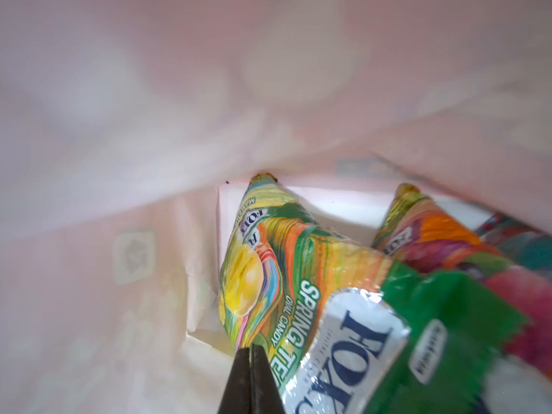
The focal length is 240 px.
**Question:** Kindly provide the distance between the point at [344, 261] and the point at [244, 327]. In centimetres, please.
**Answer:** 8.9 cm

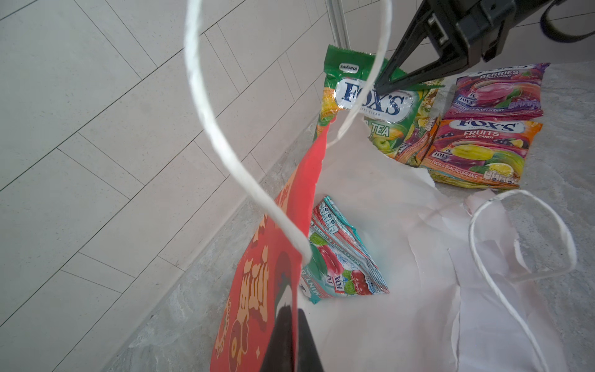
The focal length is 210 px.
**Question:** Kindly provide the distance between the point at [341, 47] and the point at [185, 325]. In centimetres, please.
**Answer:** 86.1 cm

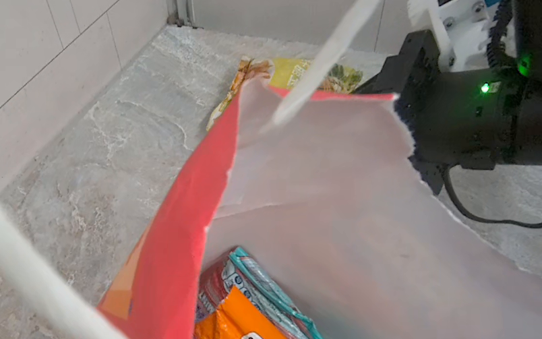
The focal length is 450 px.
**Question:** Kindly provide the distance between the point at [491, 151] and the point at [104, 190]. In centimetres, please.
**Answer:** 37.8 cm

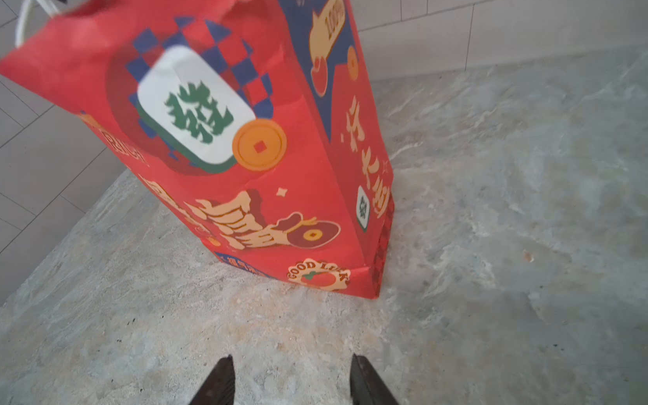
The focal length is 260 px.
**Question:** Kindly provide the distance between the point at [600, 74] and the point at [418, 95]. In centimetres, please.
**Answer:** 19.7 cm

